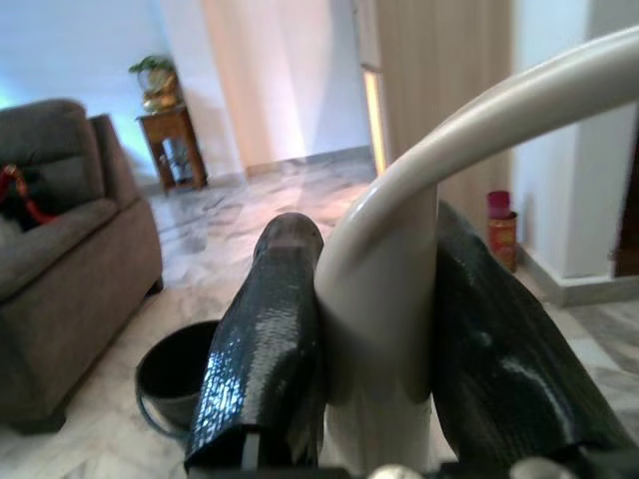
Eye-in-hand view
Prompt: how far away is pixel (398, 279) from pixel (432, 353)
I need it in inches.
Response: 0.7 inches

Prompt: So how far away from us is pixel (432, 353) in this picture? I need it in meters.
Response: 0.068 meters

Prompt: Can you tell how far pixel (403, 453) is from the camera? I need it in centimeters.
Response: 8.2 centimeters

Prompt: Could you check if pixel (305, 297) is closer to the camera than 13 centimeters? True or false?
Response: True

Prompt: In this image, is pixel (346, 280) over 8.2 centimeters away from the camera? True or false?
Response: False

